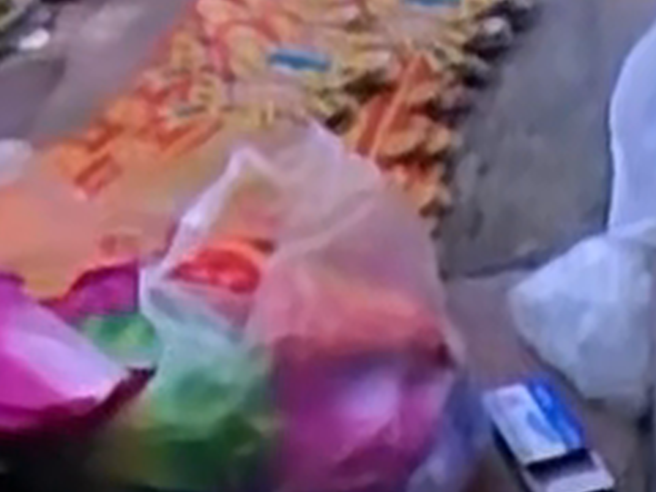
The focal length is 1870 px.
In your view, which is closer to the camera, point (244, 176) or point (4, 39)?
point (244, 176)

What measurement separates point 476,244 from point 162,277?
0.385 m

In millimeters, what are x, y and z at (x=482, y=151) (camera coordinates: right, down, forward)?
(104, -63, 1260)

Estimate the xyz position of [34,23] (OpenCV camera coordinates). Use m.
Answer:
(-0.223, -0.171, 1.464)

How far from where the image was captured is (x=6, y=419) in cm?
76.3

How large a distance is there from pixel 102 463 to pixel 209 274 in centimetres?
13.2

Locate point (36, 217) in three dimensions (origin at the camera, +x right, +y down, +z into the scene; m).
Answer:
(-0.135, -0.014, 0.898)

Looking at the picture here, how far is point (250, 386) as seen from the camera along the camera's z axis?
0.820m

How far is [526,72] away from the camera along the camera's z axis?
4.557ft

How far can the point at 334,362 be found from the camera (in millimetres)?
845

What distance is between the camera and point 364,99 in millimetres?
1306

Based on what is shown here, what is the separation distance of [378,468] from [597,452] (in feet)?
0.568

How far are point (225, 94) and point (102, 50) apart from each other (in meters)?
0.159

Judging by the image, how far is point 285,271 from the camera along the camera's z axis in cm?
87.5

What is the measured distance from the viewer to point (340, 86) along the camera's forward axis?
4.344 feet

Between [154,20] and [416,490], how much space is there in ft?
2.288

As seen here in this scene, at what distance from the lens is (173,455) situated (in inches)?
31.61

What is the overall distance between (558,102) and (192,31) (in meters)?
0.286

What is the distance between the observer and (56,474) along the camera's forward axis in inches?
31.11
